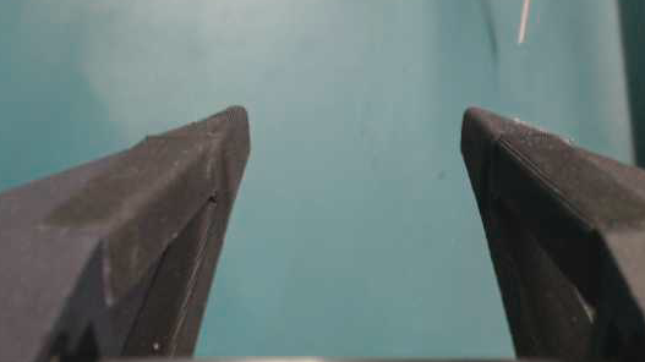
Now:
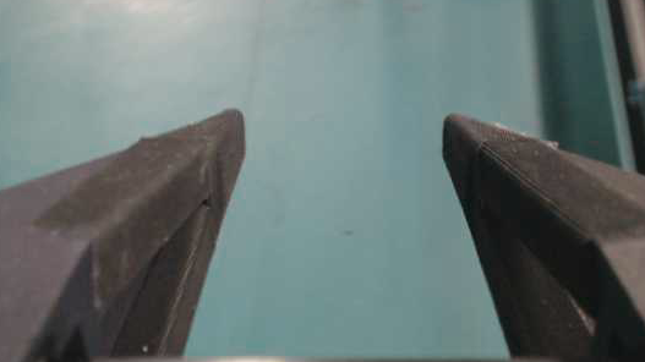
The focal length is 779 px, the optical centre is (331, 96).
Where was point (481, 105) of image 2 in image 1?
[565, 64]
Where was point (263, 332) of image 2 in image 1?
[360, 266]
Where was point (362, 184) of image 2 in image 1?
[451, 134]
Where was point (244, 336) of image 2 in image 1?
[342, 270]
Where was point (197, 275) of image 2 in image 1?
on the gripper
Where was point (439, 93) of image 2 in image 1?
[524, 51]
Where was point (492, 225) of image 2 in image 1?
on the gripper
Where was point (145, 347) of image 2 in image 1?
on the gripper
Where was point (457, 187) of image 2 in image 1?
on the gripper
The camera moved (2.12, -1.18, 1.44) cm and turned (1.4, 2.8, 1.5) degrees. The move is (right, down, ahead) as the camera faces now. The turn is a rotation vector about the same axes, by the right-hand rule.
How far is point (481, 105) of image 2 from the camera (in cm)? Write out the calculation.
Same point in image 1: (565, 64)
Lens distortion: small
Without the rotation = (565, 64) rotated by (-1.4, -2.8, -1.5) degrees = (523, 78)
Parallax in x = 523 - 481 = 42 px
Pixels from centre = 523 - 331 = 192 px
Depth = (focal length × move right - pixels from centre × move ahead) / parallax = (779 × 2.12 - 192 × 1.44) / 42 = (1651.48 - 276.48) / 42 = 1375 / 42 = 32.7 cm
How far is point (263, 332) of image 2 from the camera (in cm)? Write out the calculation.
Same point in image 1: (360, 266)
Lens distortion: small
Without the rotation = (360, 266) rotated by (-1.4, -2.8, -1.5) degrees = (327, 286)
Parallax in x = 327 - 263 = 64 px
Pixels from centre = 327 - 331 = -4 px
Depth = (focal length × move right - pixels from centre × move ahead) / parallax = (779 × 2.12 - (-4) × 1.44) / 64 = (1651.48 - (-5.76)) / 64 = 1657.24 / 64 = 25.9 cm
